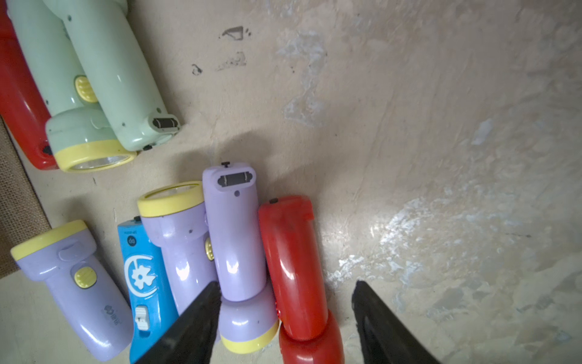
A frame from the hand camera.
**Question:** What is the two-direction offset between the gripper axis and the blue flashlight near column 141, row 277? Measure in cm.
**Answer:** In the end effector's frame, pointing the fingers straight at the blue flashlight near column 141, row 277 calls for a shift of 11.7 centimeters left and 4.8 centimeters down.

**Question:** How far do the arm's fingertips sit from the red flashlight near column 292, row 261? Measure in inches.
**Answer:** Roughly 1.3 inches.

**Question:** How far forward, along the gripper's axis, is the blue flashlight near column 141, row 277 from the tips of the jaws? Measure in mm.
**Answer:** The blue flashlight near column 141, row 277 is 49 millimeters ahead.

